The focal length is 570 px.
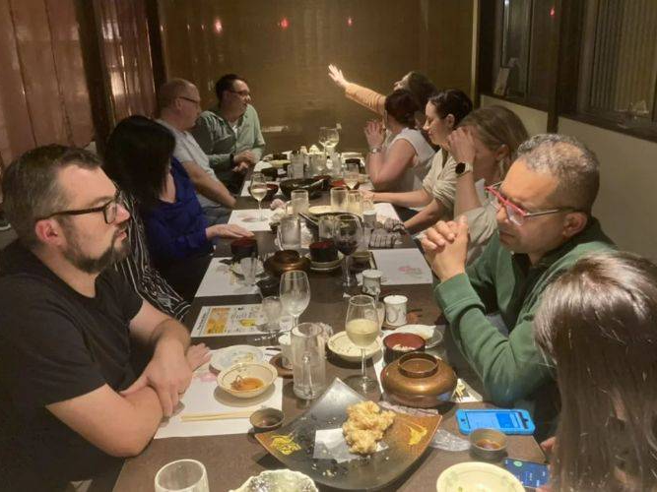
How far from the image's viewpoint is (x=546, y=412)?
1399mm

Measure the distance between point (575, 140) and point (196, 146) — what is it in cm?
291

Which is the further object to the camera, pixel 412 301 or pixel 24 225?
pixel 412 301

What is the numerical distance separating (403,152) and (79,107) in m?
2.09

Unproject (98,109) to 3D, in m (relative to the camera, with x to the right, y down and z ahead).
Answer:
(-1.61, -0.95, 3.93)

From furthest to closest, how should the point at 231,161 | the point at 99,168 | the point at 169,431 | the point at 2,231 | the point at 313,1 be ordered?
the point at 313,1 → the point at 231,161 → the point at 2,231 → the point at 99,168 → the point at 169,431

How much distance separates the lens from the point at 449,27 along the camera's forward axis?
20.2ft

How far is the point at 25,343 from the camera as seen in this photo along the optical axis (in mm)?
1239

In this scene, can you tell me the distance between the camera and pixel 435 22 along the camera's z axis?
615 centimetres

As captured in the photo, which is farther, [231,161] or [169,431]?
[231,161]

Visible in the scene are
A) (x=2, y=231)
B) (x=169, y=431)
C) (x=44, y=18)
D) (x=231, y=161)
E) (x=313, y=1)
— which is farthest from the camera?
(x=313, y=1)

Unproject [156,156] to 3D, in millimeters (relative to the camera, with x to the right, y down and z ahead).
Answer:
(-796, -411, 2605)

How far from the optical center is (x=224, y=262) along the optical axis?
2.33 m

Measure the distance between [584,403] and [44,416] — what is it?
1.16 m

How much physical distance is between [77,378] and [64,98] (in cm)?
258

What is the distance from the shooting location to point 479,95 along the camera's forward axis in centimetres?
616

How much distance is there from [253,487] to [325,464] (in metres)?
0.17

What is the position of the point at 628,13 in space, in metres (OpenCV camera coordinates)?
(1.77, -1.37, 3.34)

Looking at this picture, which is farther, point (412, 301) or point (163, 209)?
point (163, 209)

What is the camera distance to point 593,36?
374 cm

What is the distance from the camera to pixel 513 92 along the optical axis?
5303 millimetres

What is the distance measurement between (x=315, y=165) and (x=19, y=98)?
213 cm

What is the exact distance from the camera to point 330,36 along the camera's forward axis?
622 centimetres
